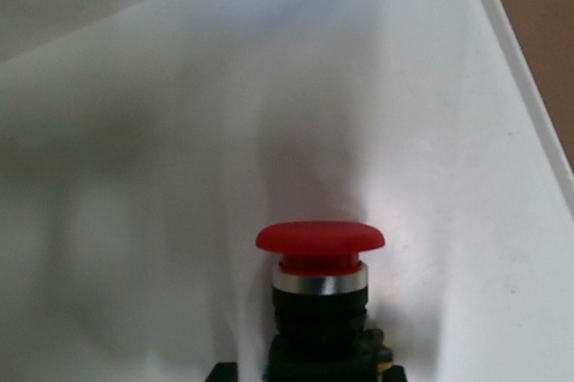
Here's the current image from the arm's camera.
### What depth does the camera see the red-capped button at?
13.6 centimetres

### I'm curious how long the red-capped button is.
3.3 centimetres

